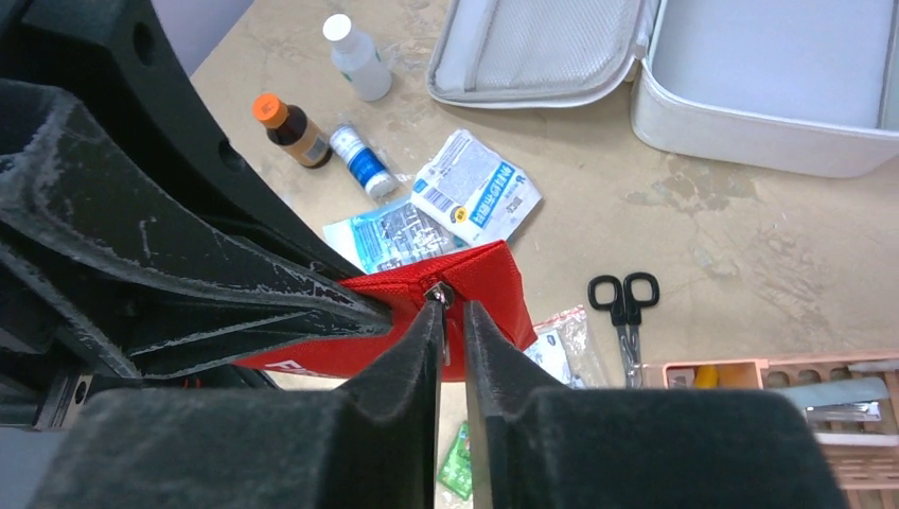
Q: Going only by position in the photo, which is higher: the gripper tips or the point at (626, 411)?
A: the gripper tips
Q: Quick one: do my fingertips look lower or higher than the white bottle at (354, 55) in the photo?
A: lower
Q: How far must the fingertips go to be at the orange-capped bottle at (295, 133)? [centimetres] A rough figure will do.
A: approx. 37 centimetres
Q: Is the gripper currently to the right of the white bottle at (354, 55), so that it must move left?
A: yep
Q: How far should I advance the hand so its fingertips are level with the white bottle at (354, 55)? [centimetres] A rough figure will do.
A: approx. 36 centimetres
